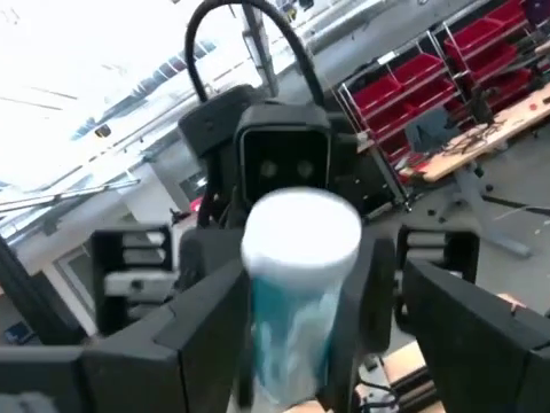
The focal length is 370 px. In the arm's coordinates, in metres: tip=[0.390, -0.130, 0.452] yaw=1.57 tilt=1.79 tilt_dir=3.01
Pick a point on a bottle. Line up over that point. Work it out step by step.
Bottle: at (301, 240)
Where the gripper would land: (346, 307)
Offset right in the picture ≈ 0.001 m
Offset up in the picture ≈ -0.027 m, after correcting for the viewing angle (in raw pixels, the point is above the landing spot)
Picture right, in the arm's axes = (cos(yaw), sin(yaw)) = (cos(1.57), sin(1.57)) = (0.001, 1.000)
Picture up, in the arm's axes = (-sin(yaw), cos(yaw)) = (-1.000, 0.001)
Move = offset right × picture right + offset up × picture up = 0.001 × (0.001, 1.000) + (-0.027) × (-1.000, 0.001) = (0.027, 0.001) m
New position = tip + move = (0.390, -0.130) + (0.027, 0.001) = (0.417, -0.129) m
Distance to move = √(0.027² + 0.001²) = 0.027 m
Lined up already (within 0.02 m)? 0.027 ≥ 0.02, so no
